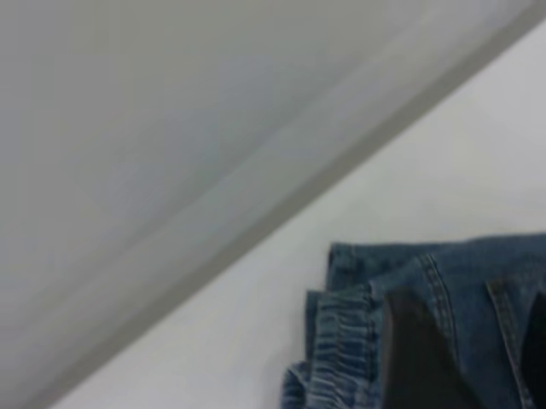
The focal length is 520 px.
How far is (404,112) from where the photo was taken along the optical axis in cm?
57.7

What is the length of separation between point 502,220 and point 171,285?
315mm

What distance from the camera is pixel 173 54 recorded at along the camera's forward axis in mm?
375

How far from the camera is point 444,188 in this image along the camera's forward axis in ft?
1.66

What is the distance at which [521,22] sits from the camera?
2.051 feet

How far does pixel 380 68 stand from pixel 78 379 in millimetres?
422

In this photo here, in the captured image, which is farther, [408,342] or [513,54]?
[513,54]

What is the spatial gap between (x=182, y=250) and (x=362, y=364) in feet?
0.67

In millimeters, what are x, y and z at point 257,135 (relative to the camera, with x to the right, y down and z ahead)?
(-21, -74, 509)

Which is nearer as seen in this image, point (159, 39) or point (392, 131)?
point (159, 39)

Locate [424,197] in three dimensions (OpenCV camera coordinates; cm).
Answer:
(14.0, -1.4, 50.5)

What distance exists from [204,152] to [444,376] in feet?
1.35

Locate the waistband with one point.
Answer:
(342, 348)

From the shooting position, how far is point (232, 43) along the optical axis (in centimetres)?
40.4

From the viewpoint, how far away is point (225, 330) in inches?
18.25

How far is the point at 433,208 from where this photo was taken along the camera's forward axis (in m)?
0.50

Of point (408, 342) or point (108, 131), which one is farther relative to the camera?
point (108, 131)

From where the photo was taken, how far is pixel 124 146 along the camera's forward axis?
1.354 feet
